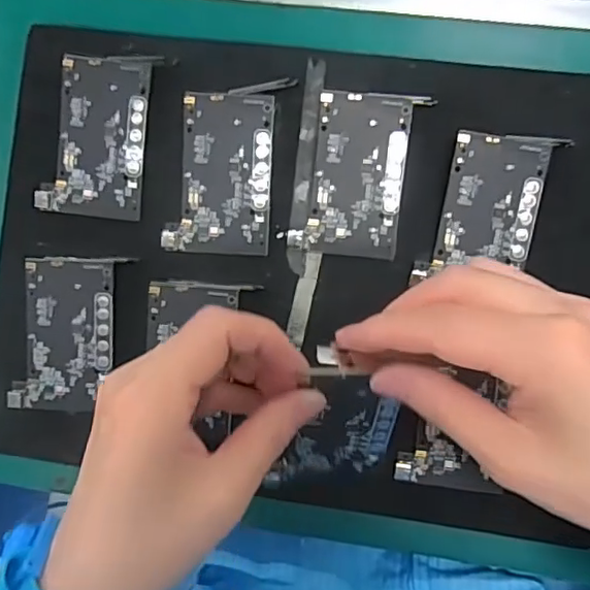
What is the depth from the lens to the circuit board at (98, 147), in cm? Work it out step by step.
Opposite edges: (110, 56), (85, 216)
Actual size across the line of sight: about 8.9 cm
Size in pixels = sqrt((110 - 85)^2 + (216 - 56)^2) = 162 px
Focal length: about 600 px
Depth = focal length * actual size / size in pixels = 600 * 8.9 / 162 = 33.0 cm
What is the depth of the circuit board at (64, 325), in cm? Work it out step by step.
Opposite edges: (80, 257), (60, 411)
Actual size across the line of sight: about 8.7 cm
Size in pixels = sqrt((80 - 60)^2 + (411 - 257)^2) = 155 px
Depth = focal length * actual size / size in pixels = 600 * 8.7 / 155 = 33.7 cm
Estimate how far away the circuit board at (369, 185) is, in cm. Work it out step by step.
Opposite edges: (377, 93), (335, 255)
Actual size across the line of sight: about 9.0 cm
Size in pixels = sqrt((377 - 335)^2 + (255 - 93)^2) = 167 px
Depth = focal length * actual size / size in pixels = 600 * 9.0 / 167 = 32.3 cm
